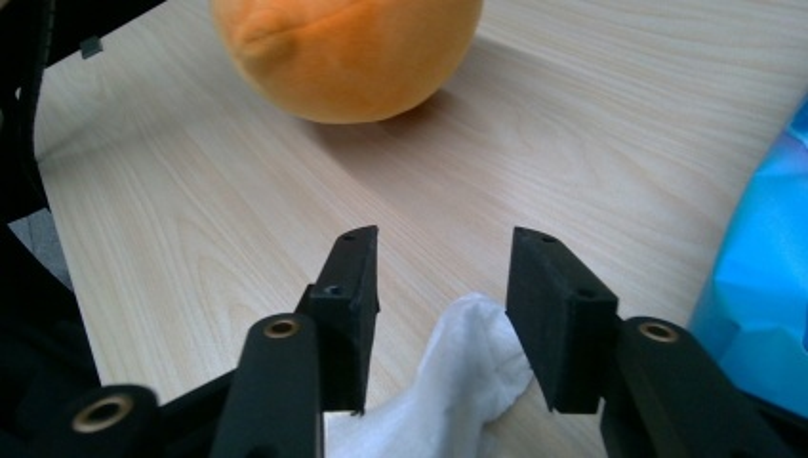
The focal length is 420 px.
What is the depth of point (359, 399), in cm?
7.8
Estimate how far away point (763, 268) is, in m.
0.10
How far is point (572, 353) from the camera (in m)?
0.07
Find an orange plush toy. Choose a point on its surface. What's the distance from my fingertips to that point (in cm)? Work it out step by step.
Where the fingertips would meet: at (436, 253), depth ≈ 11.2 cm
Orange plush toy: at (345, 60), depth ≈ 17.2 cm
Ahead = object depth - fingertip depth = 17.2 - 11.2 = 6.0 cm
Right of the fingertips ≈ -3.3 cm
Down from the fingertips ≈ -7.7 cm
Total distance = √(ahead² + right² + down²) = √(6.0² + (-3.3)² + (-7.7)²) = 10.3 cm
